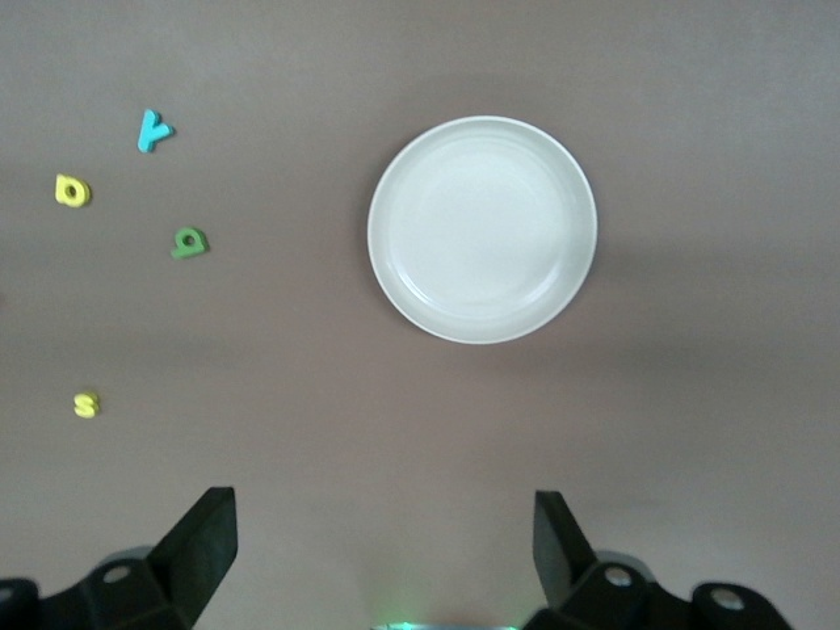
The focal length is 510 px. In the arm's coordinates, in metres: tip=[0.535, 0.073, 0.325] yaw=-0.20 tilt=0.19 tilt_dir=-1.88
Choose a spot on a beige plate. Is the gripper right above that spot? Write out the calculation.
Beige plate: at (481, 230)
Where the gripper would land: (414, 276)
Error right in the image: about 0.061 m
Error up in the image: about 0.042 m
Image right, in the arm's axes = (cos(yaw), sin(yaw)) = (cos(-0.20), sin(-0.20)) = (0.980, -0.199)
Image up, in the arm's axes = (-sin(yaw), cos(yaw)) = (0.199, 0.980)
Move = error right * image right + error up * image up = 0.061 * (0.980, -0.199) + 0.042 * (0.199, 0.980) = (0.068, 0.029) m
Goal = tip + move = (0.535, 0.073) + (0.068, 0.029) = (0.603, 0.102) m
Length of the move = sqrt(0.068^2 + 0.029^2) = 0.074 m
Lined up (within 0.02 m)? 0.074 >= 0.02, so no
